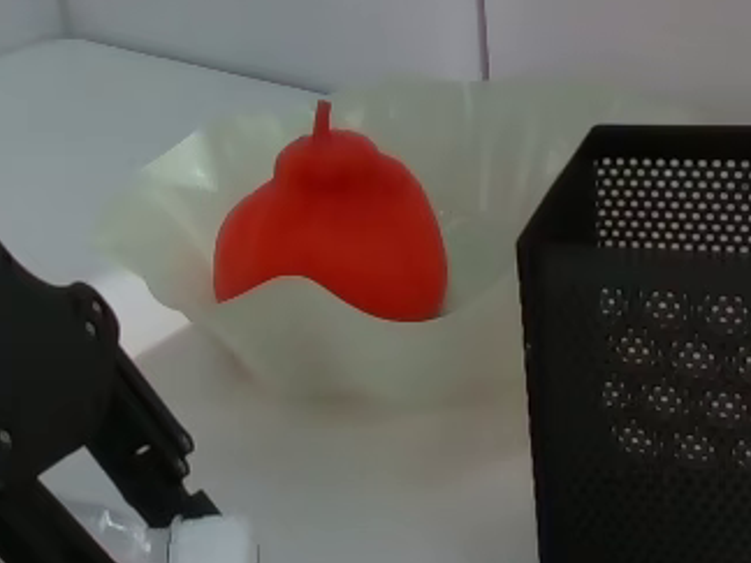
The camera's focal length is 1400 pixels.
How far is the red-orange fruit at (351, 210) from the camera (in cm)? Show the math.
Actual size: about 7.0 cm
Opposite edges: (243, 199), (437, 220)
Apparent size = sqrt((437 - 243)^2 + (220 - 199)^2) = 195 px
Depth = focal length * actual size / apparent size = 1400 * 7.0 / 195 = 50.3 cm
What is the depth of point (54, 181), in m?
0.723
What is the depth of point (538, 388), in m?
0.316
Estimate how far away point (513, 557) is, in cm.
38.2
